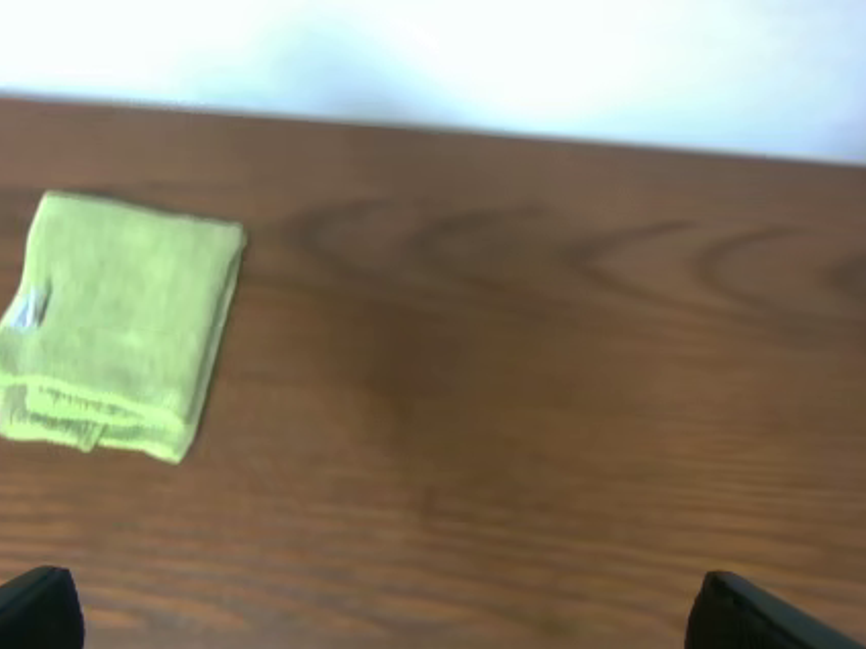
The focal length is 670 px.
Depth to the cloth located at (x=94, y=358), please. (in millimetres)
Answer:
About 377 mm
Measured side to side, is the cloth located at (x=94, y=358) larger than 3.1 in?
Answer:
Yes
